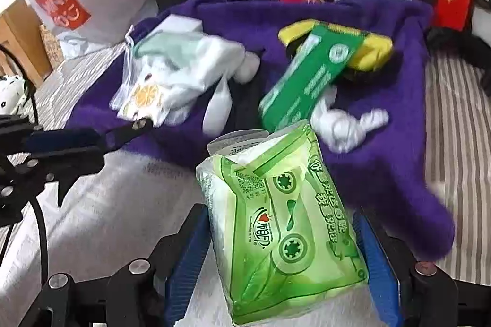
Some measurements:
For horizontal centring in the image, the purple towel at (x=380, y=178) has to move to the left.
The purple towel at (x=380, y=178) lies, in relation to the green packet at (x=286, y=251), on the right side of it in the image.
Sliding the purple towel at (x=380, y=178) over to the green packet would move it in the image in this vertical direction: down.
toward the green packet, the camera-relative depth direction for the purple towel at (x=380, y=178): closer
